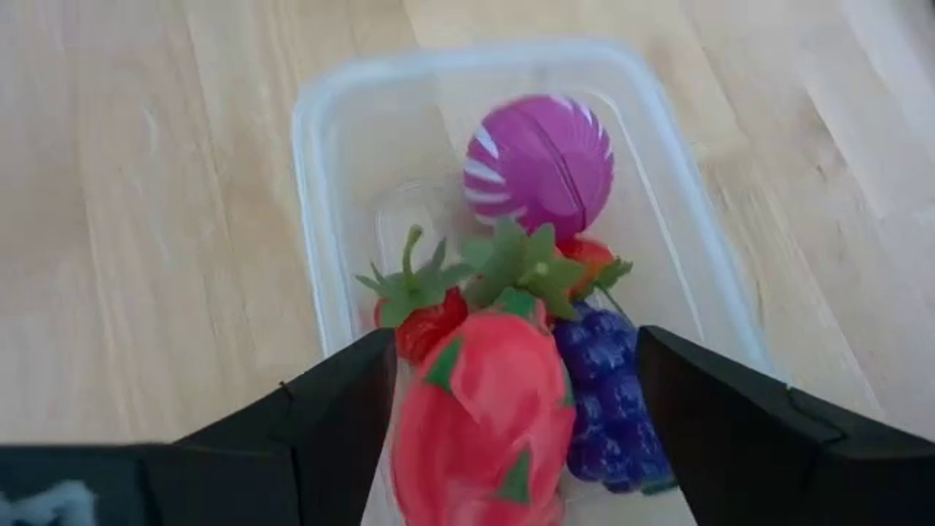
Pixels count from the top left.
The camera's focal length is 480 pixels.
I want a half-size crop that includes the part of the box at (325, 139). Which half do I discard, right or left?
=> Right
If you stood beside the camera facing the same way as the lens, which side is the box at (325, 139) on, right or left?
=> Left
